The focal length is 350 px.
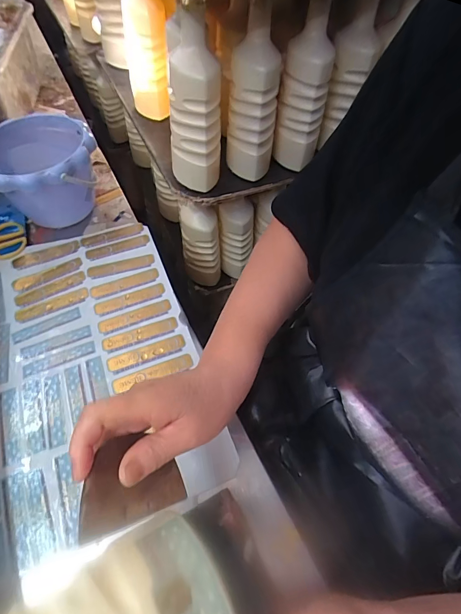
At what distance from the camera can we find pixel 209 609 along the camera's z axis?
0.220 m

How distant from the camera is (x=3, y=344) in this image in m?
0.446

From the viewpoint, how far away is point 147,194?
1.403 meters

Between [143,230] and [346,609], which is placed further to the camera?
[143,230]

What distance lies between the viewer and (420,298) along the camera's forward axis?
229 mm

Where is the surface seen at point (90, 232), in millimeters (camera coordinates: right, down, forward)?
(-214, -114, 545)

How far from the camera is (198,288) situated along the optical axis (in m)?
0.809

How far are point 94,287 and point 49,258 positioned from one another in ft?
0.295

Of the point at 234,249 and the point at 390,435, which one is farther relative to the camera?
the point at 234,249

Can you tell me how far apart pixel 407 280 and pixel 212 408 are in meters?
0.171

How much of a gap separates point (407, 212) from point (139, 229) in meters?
0.412

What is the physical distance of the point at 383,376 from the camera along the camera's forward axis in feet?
0.840

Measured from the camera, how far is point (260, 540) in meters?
0.318

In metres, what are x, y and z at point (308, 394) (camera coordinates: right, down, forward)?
(0.083, 0.093, 0.378)

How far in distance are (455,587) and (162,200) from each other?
85.4 centimetres

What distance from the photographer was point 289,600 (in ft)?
0.931

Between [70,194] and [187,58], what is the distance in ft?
0.774

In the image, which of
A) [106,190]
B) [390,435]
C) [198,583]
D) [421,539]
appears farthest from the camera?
[106,190]

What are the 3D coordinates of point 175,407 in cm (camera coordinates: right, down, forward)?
(-4.0, 7.4, 26.2)

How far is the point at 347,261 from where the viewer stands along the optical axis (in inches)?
11.06

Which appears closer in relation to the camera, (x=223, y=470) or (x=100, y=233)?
(x=223, y=470)

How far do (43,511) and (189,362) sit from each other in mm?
201

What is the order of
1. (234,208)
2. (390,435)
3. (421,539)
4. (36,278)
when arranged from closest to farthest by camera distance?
1. (390,435)
2. (421,539)
3. (36,278)
4. (234,208)
